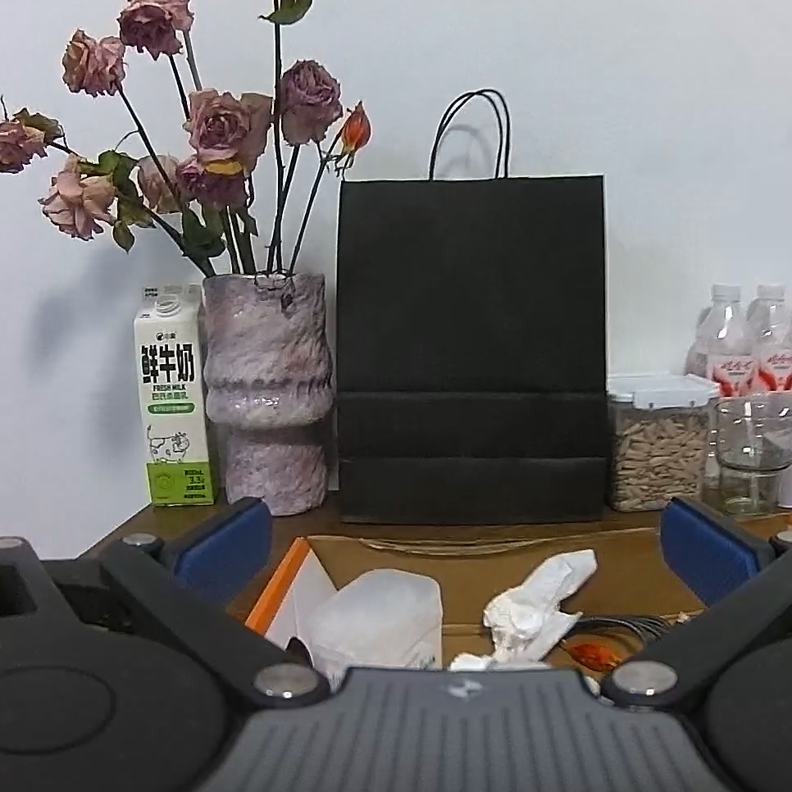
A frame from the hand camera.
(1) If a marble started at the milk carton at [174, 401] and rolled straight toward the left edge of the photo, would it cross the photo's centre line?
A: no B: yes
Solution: A
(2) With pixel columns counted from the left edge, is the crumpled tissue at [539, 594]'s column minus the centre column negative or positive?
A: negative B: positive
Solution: B
